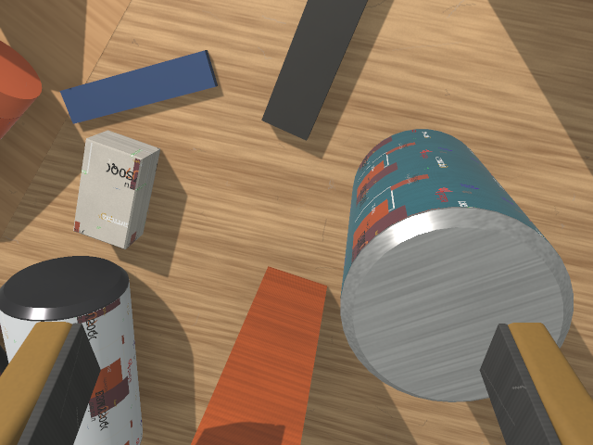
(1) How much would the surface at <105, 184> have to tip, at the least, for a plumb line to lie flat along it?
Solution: 90 deg
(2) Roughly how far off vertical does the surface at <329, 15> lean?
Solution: 90 deg
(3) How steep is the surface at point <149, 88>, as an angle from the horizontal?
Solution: 0 deg
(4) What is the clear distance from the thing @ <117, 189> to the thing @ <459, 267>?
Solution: 10.6 centimetres
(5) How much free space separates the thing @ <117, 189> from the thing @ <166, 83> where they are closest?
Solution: 0.8 centimetres
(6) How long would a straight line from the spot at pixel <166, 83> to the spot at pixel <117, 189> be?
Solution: 6.0 centimetres
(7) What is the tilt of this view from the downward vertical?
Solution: 23 deg
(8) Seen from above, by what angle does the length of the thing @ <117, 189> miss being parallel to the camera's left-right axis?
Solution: 72 deg
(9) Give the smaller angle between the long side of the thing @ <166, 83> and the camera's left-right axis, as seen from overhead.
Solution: 14 deg
